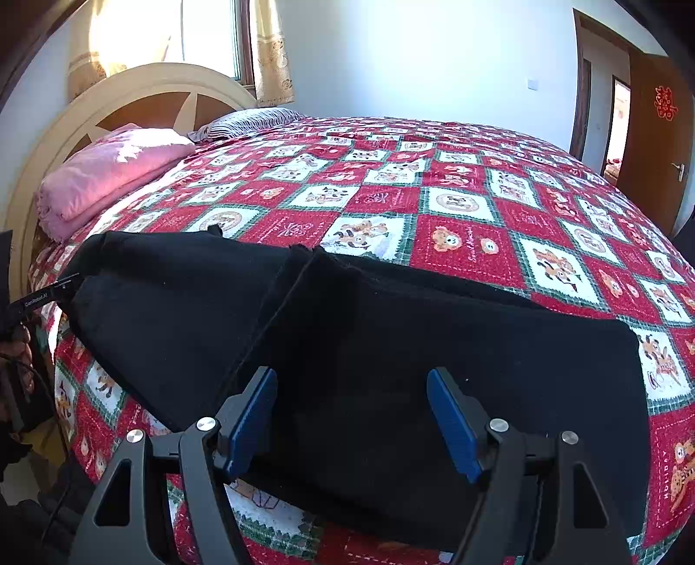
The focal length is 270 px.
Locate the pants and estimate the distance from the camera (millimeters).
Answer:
[391, 369], 125 millimeters

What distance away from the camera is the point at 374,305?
0.475 ft

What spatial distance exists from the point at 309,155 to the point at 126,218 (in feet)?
1.267

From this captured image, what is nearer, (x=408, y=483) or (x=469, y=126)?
(x=408, y=483)

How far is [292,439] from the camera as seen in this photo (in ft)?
0.362

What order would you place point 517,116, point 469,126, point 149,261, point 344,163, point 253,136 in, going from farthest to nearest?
point 517,116 → point 469,126 → point 253,136 → point 344,163 → point 149,261

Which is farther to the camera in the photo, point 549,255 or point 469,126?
point 469,126

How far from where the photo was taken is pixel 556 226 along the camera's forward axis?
0.251m

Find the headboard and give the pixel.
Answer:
[143,87]

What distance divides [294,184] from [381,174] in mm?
133

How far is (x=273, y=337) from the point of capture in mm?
133

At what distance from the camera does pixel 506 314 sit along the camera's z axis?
0.133 meters

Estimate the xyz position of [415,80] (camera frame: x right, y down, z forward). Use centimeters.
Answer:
(52.8, -174.1, 155.1)

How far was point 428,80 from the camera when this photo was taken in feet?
4.984

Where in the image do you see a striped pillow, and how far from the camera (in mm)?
(247,121), 1028 mm

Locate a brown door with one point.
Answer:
(656, 143)

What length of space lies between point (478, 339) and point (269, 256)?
0.144 m

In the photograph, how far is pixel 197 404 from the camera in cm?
12.4

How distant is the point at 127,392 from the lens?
0.136 m

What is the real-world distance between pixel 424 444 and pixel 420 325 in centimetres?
6.1

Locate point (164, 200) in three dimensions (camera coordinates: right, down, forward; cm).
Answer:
(-34.5, -18.4, 38.6)
